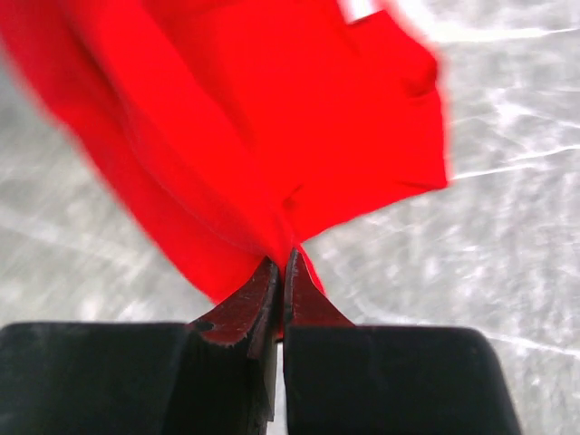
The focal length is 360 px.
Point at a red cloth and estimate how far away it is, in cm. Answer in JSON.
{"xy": [246, 124], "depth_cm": 25.6}
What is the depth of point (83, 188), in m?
0.253
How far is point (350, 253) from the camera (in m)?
0.292
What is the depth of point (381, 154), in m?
0.275
